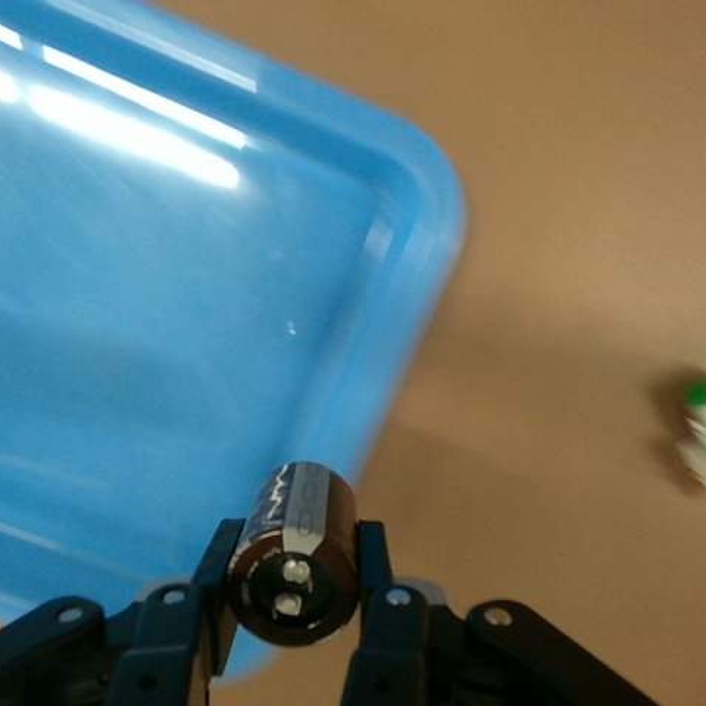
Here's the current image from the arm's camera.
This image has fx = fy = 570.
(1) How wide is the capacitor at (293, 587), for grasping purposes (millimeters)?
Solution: 28 mm
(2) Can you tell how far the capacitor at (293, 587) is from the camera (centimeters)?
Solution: 13.1 cm
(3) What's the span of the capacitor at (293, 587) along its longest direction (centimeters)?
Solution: 4.8 cm
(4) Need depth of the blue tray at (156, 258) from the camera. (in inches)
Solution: 9.8 in
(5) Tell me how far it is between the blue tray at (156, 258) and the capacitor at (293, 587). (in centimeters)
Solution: 16.8 cm
